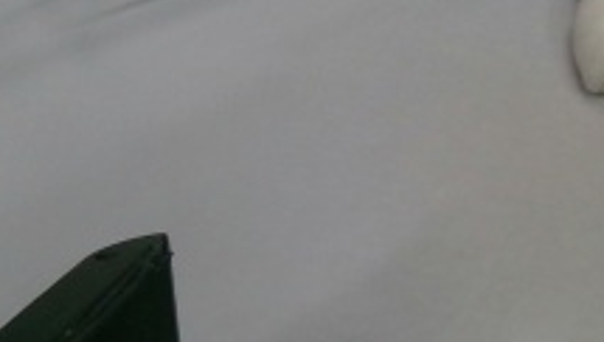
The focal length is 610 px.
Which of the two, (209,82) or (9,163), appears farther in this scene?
(209,82)

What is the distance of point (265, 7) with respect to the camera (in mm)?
245

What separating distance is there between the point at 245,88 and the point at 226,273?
7.4 cm

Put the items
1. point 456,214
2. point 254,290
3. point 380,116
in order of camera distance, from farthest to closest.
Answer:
point 380,116, point 456,214, point 254,290

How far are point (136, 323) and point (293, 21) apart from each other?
180 millimetres

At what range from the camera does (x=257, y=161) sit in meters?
0.195

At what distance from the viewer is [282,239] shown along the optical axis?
6.94 inches

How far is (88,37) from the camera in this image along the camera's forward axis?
22.6 centimetres

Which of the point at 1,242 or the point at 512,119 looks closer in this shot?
the point at 1,242

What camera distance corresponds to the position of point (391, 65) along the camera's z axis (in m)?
0.228

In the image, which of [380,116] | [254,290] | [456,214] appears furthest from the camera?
[380,116]

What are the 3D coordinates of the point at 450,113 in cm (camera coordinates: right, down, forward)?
(5.3, -2.0, 21.5)

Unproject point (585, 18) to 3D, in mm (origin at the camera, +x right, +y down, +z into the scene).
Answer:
(115, -62, 241)

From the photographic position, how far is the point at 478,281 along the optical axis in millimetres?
171

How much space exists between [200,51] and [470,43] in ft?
0.340

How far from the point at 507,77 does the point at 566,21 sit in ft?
0.171

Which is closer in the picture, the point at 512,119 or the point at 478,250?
the point at 478,250

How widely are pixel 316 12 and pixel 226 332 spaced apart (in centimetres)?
13.8

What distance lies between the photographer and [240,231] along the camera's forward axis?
0.583 feet

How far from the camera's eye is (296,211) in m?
0.183

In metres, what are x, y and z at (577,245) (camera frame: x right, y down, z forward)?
(0.086, 0.023, 0.181)

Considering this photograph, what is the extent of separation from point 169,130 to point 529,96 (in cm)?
12.9

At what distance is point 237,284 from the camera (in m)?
0.166
